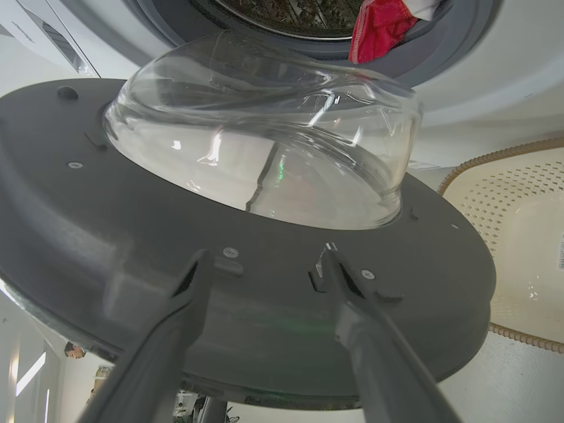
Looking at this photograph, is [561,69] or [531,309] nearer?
[561,69]

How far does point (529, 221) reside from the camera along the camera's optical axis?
19.75 inches

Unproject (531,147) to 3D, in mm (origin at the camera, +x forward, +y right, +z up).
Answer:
(396, 323, 82)

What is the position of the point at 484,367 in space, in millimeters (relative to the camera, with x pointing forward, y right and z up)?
(506, 359, -276)

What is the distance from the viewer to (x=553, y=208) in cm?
47.3

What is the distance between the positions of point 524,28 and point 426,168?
489 millimetres

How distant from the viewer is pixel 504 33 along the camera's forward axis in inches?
10.47

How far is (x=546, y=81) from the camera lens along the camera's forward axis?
28.8 cm

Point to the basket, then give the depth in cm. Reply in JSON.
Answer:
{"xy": [558, 253], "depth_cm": 45.0}

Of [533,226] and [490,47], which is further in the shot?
[533,226]

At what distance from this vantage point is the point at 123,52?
1.258ft

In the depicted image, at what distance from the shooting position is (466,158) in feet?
1.858

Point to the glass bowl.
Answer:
[259,134]

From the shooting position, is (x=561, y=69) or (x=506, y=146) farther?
(x=506, y=146)

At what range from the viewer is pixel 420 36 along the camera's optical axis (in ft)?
1.140

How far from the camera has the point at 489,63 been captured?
31.1 centimetres

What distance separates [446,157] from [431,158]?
0.032 m

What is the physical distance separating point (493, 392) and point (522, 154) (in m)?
0.392

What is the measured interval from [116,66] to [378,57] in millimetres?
356
